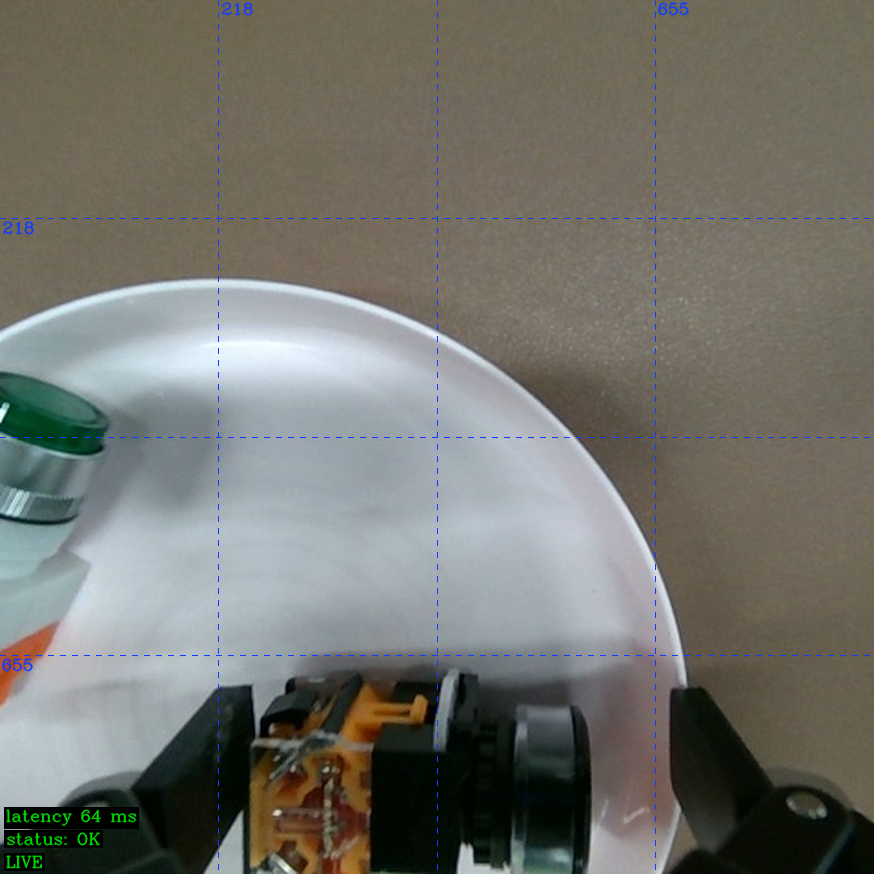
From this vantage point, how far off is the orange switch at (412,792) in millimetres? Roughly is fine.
Approx. 133 millimetres

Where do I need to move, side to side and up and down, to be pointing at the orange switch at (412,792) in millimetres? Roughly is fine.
8 millimetres to the left and 3 millimetres down

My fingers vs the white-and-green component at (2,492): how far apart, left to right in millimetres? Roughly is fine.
80 millimetres to the left

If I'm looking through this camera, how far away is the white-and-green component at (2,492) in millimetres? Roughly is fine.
Approx. 125 millimetres

